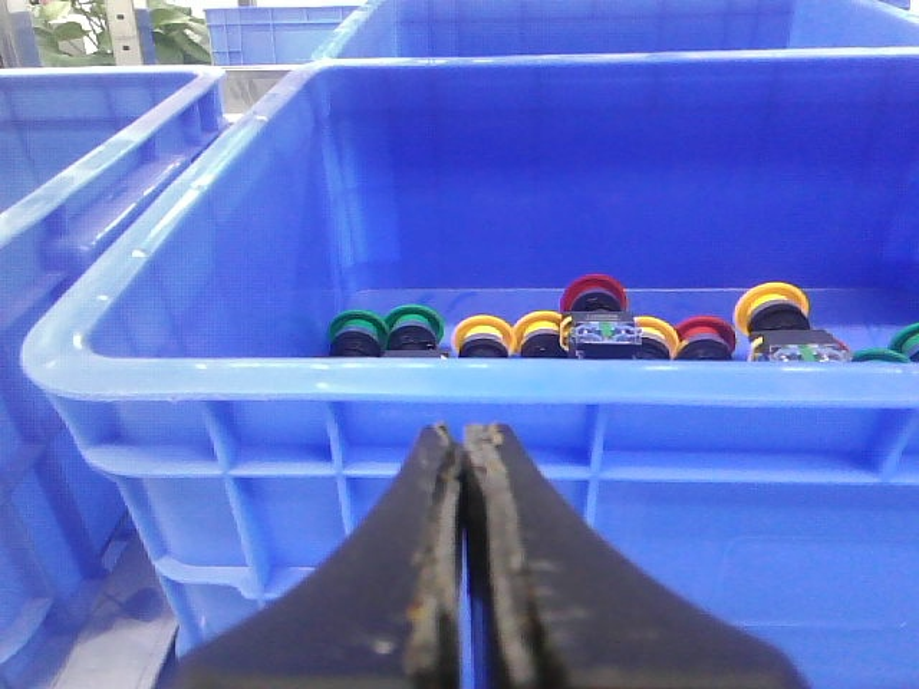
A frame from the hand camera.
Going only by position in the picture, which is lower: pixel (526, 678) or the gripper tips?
pixel (526, 678)
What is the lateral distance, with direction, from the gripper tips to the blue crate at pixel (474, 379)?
0.004 m to the right
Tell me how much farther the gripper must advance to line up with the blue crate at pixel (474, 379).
around 0.051 m
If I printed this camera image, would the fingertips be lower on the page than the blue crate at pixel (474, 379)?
yes
